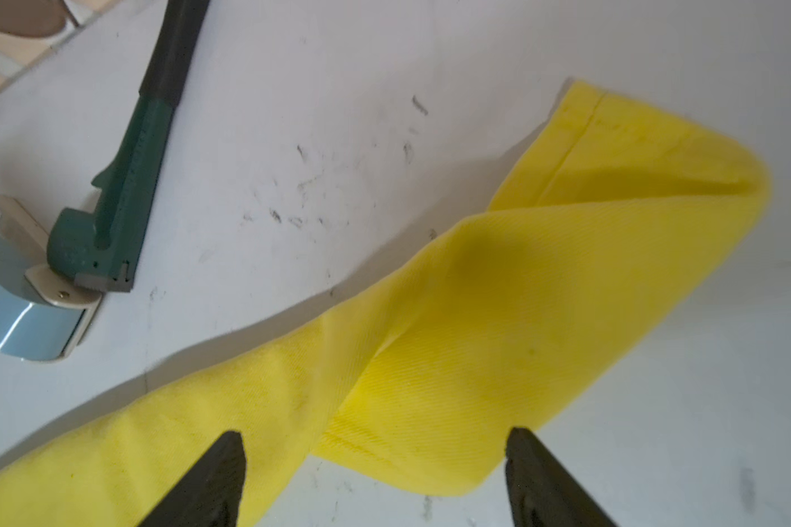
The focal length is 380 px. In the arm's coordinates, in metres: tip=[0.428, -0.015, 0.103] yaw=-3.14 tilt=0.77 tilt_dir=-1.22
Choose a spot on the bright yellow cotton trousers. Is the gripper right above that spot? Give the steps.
Bright yellow cotton trousers: at (460, 352)
Where the gripper would land: (423, 407)
Gap right in the picture: about 0.018 m
Gap up in the picture: about 0.022 m
Picture right, in the arm's axes = (cos(yaw), sin(yaw)) = (cos(-3.14), sin(-3.14)) = (-1.000, -0.002)
Picture up, in the arm's axes = (-sin(yaw), cos(yaw)) = (0.002, -1.000)
Move = gap right * picture right + gap up * picture up = 0.018 * (-1.000, -0.002) + 0.022 * (0.002, -1.000) = (-0.018, -0.022) m
Goal = tip + move = (0.428, -0.015) + (-0.018, -0.022) = (0.410, -0.037) m
Distance to move = sqrt((-0.018)^2 + (-0.022)^2) = 0.028 m
Lined up (within 0.02 m)? 0.028 >= 0.02, so no
